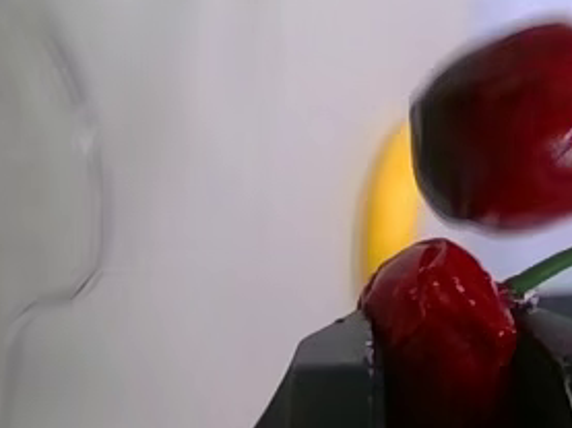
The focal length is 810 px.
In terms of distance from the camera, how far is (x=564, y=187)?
0.311 ft

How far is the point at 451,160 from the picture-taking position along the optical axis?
98mm

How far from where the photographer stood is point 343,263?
1.507 ft

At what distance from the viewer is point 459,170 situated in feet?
0.318

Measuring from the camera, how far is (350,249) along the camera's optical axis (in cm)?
47.1

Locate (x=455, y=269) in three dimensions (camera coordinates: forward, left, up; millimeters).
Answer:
(89, -19, -6)

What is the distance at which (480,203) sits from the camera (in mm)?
96

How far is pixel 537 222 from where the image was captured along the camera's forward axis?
0.098 meters

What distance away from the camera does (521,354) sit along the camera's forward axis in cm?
8.6

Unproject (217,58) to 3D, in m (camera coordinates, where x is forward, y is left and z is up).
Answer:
(0.354, 0.028, 0.066)

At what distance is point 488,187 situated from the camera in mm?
95
